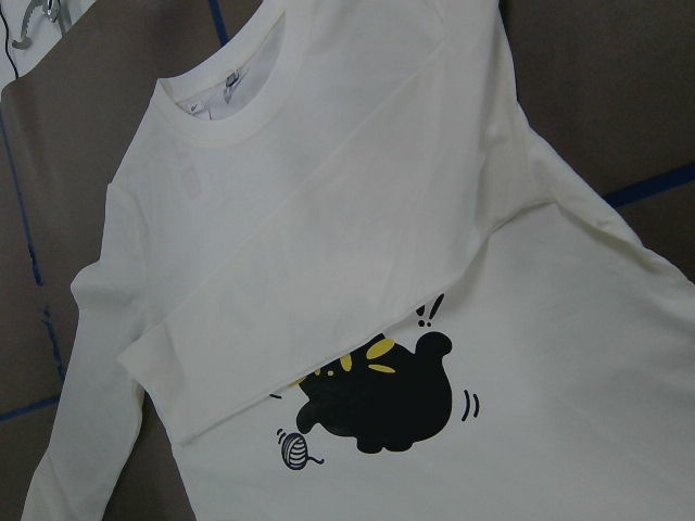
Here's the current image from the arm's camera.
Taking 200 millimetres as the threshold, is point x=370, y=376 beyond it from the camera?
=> yes
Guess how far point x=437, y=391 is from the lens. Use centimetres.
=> 36.9 centimetres
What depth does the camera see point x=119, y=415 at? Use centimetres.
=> 56.7 centimetres
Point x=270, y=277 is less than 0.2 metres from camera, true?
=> no
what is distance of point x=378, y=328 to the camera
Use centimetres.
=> 39.0 centimetres
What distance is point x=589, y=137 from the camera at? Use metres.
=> 0.311 metres
